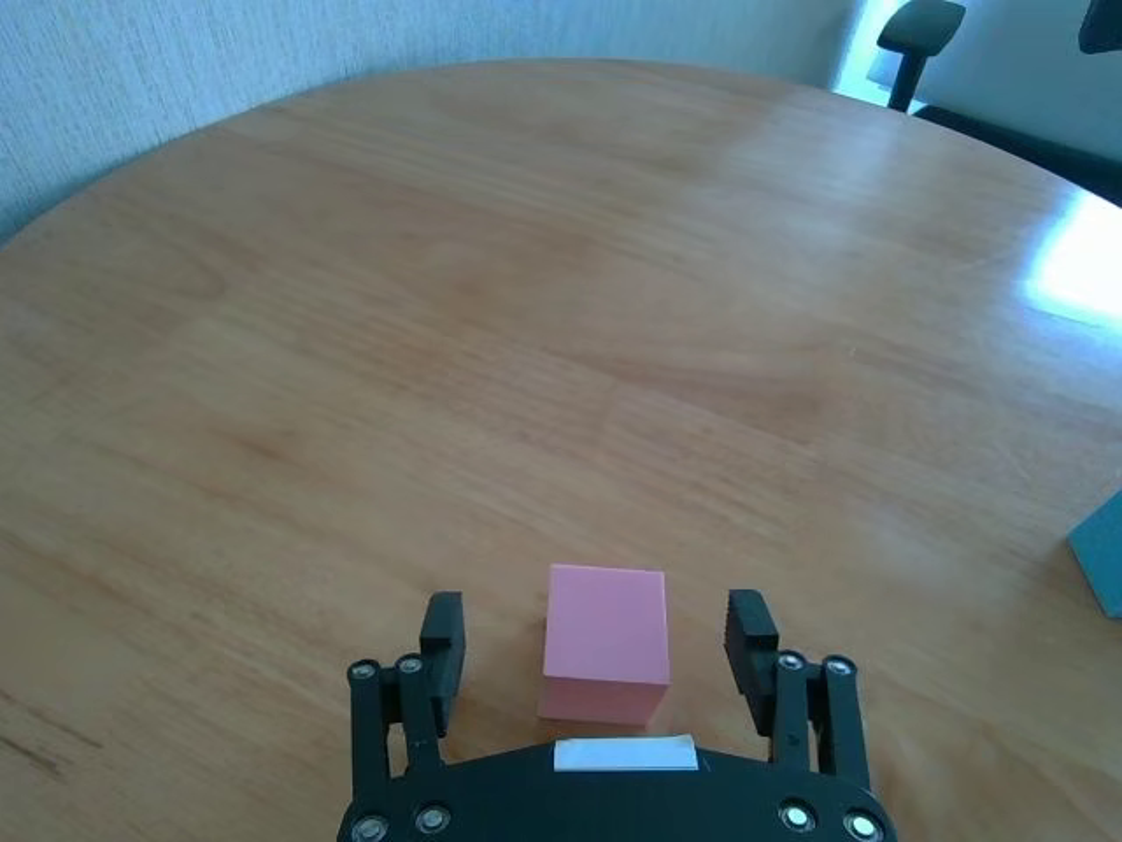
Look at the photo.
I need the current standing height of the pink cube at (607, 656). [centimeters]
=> 3 centimeters.
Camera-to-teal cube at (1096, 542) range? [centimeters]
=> 22 centimeters.
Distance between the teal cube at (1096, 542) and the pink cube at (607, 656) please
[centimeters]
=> 17 centimeters.
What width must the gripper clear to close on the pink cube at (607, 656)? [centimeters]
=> 3 centimeters.
